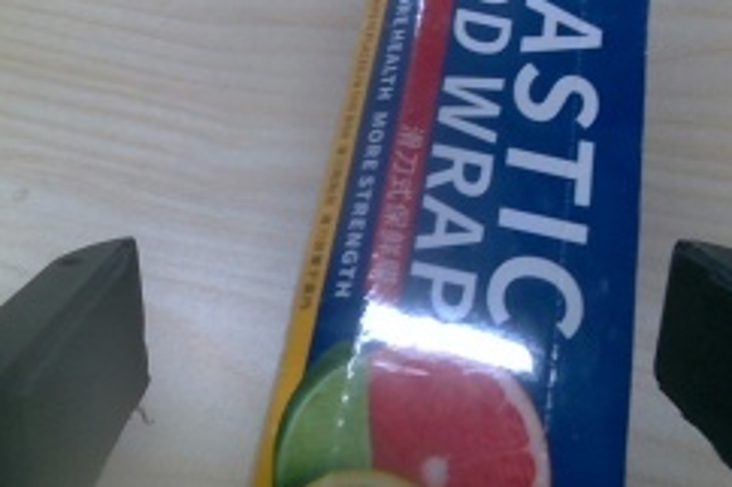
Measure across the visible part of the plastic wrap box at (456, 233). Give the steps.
Physical span ≈ 4.8 cm
Edges: (312, 225), (635, 243)
Apparent span = √((635 − 312)² + (243 − 225)²) = 324 px
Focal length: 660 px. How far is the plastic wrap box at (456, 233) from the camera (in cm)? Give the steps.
Distance = focal length × physical span / apparent span = 660 × 4.8 / 324 = 9.8 cm
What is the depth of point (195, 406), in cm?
14.4
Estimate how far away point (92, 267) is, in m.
0.088
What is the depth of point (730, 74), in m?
0.166
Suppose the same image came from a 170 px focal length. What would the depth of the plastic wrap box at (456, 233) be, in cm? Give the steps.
Distance = focal length × physical span / apparent span = 170 × 4.8 / 324 = 2.5 cm
